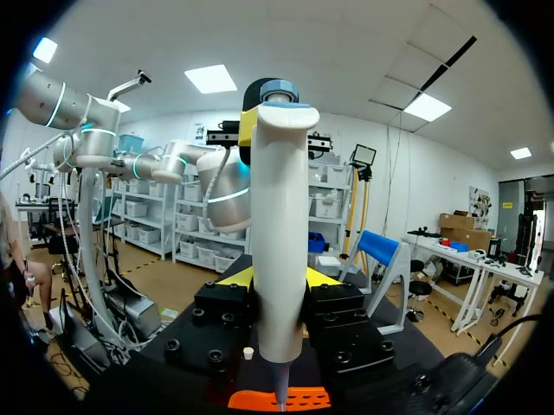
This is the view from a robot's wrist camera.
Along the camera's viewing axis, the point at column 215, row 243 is 2.61 m out.
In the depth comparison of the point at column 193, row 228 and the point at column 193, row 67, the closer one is the point at column 193, row 67.
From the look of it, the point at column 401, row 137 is 2.59 m from the camera.
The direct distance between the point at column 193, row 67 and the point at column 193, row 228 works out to 2.19 m.
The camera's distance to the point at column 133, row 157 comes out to 0.66 m.
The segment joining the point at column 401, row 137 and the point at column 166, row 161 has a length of 3.41 m.
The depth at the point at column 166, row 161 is 0.64 m.
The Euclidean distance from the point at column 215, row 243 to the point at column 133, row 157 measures 2.14 m.
